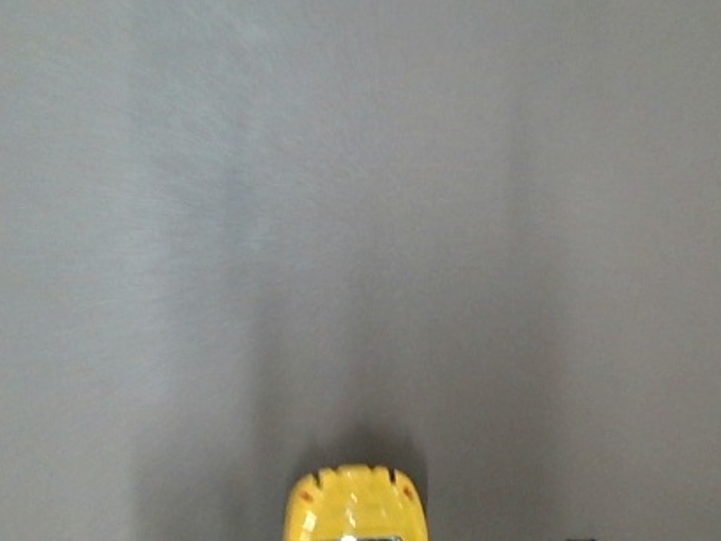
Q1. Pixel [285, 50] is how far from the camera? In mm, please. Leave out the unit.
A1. 228

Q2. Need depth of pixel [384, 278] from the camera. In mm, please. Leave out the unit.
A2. 230

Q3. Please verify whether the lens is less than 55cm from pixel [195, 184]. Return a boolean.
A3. True

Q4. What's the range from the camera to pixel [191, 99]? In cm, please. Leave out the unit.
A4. 22.6

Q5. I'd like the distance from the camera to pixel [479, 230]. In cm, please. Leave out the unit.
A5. 23.2

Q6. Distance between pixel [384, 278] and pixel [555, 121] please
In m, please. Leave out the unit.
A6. 0.081

